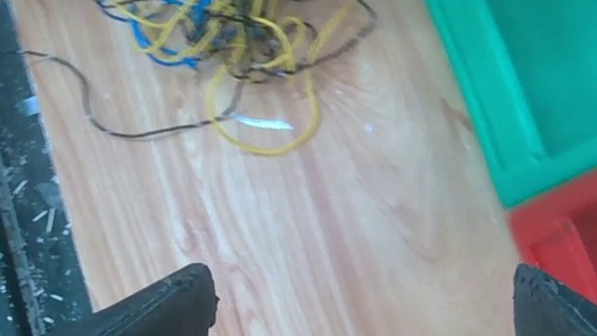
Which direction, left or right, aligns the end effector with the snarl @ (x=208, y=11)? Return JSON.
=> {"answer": "left"}
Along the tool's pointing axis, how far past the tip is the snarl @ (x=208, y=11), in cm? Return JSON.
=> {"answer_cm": 18.6}
